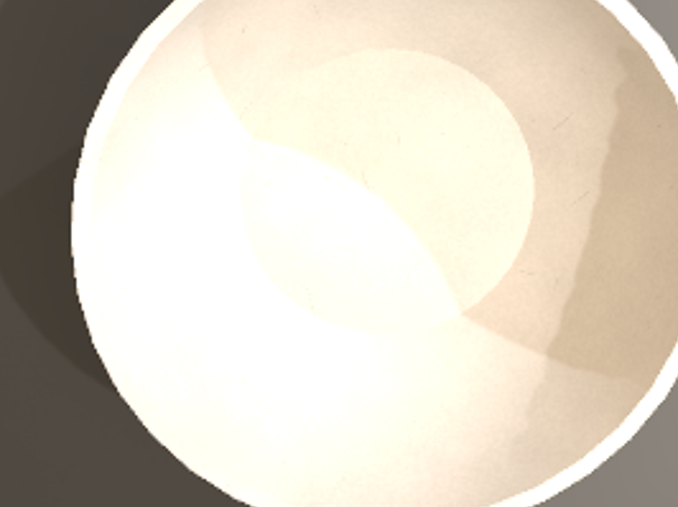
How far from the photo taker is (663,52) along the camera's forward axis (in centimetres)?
18.6

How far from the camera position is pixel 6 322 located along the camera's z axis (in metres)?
0.237

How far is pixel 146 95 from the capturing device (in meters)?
0.195

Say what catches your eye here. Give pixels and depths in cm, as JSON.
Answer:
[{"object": "bowl", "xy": [396, 225], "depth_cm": 22.6}]

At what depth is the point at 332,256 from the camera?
0.228 m

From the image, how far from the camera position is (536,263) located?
8.91 inches

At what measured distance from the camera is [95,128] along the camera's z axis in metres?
0.188
